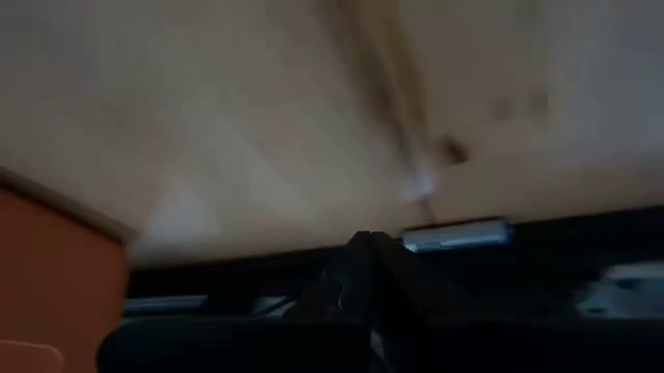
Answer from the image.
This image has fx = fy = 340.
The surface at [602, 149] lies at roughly 101 millimeters from the camera.
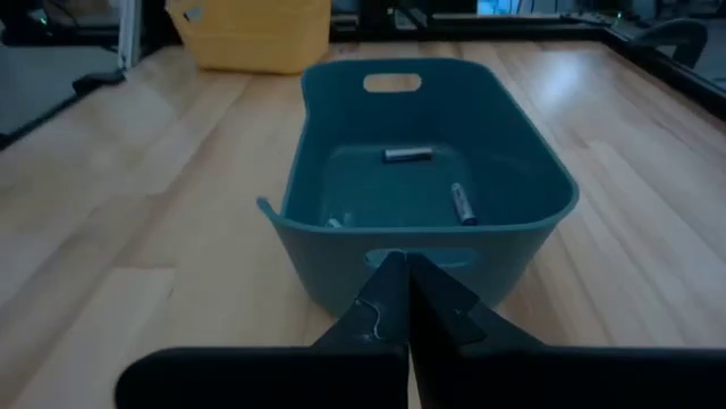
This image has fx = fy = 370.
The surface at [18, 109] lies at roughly 435 millimeters from the camera.
